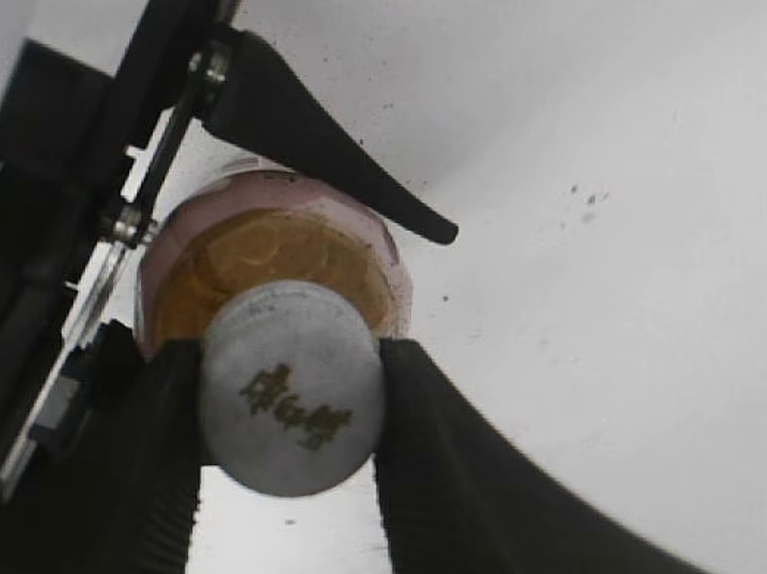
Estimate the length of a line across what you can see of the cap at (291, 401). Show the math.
Physical span ≈ 3.3 cm
Edges: (291, 281), (291, 496)
Span in the image = 496 - 281 = 215 px
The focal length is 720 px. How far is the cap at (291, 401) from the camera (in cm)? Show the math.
Depth = focal length * physical span / span in the image = 720 * 3.3 / 215 = 11.1 cm
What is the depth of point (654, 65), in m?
0.31
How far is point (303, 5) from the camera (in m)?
0.30
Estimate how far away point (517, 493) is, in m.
0.07
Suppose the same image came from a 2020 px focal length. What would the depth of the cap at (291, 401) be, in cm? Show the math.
Depth = focal length * physical span / span in the image = 2020 * 3.3 / 215 = 31.0 cm
